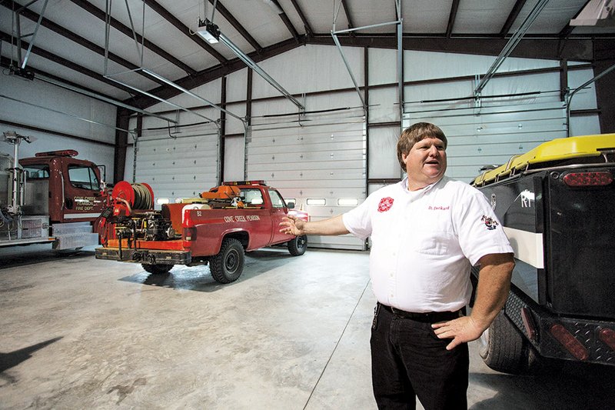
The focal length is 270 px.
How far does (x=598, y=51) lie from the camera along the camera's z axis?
24.8 ft

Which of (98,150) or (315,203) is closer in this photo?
(315,203)

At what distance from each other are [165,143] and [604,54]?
15.1 meters

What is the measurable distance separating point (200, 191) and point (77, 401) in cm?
1006

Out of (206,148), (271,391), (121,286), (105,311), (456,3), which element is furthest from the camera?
(206,148)

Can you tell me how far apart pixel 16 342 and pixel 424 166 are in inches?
160

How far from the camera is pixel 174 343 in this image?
108 inches

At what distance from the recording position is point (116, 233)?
15.9 feet

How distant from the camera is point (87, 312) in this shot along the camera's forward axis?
11.5ft

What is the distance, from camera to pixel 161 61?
10.5 m

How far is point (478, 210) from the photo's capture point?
112 centimetres

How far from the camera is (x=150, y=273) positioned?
5668mm

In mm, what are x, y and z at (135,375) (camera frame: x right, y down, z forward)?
(-1393, 1377, 2225)

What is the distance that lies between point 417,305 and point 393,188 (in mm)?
605

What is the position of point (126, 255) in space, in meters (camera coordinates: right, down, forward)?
(-2.97, 0.82, 4.50)

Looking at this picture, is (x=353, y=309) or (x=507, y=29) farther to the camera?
(x=507, y=29)

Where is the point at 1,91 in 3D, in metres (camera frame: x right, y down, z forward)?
(-9.93, -3.66, 8.89)

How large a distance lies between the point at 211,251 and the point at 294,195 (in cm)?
562

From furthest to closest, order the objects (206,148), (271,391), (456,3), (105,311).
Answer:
(206,148) → (456,3) → (105,311) → (271,391)

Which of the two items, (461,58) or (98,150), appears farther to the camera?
(98,150)

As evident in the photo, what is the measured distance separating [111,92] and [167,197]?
520 centimetres

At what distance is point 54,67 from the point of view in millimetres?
9695

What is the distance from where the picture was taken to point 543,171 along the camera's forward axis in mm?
1392
